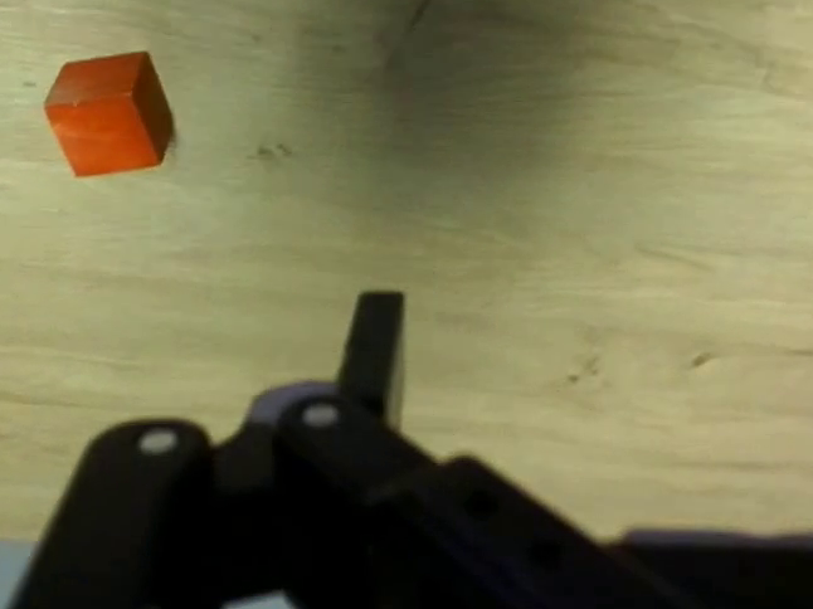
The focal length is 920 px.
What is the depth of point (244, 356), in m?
0.544
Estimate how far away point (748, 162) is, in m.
0.493
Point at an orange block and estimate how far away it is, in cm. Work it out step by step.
Position in the image: (111, 116)
Endpoints: (48, 125), (167, 105)
Apparent size = √((167 - 48)² + (125 - 105)²) = 121 px
Real size ≈ 5.2 cm
Depth = focal length · real size / apparent size = 920 · 5.2 / 121 = 39.5 cm
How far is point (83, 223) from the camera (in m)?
0.472
